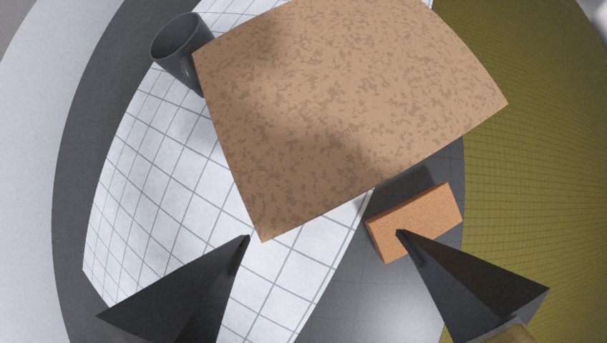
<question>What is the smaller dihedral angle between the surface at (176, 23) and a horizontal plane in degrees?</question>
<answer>Around 89°.</answer>
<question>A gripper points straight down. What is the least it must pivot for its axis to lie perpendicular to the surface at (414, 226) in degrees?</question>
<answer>Around 0°.</answer>
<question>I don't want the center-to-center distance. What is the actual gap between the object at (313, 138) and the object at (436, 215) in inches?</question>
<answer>Around 1 in.</answer>
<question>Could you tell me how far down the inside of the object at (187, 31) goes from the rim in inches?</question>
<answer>Around 3 in.</answer>
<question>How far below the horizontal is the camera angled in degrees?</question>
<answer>Around 77°.</answer>
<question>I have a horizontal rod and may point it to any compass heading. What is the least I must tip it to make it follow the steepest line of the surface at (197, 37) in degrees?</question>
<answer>Around 89°.</answer>
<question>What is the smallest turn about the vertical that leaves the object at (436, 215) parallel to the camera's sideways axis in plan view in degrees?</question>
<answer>Around 23°.</answer>
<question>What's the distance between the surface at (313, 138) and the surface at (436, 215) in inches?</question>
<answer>Around 5 in.</answer>
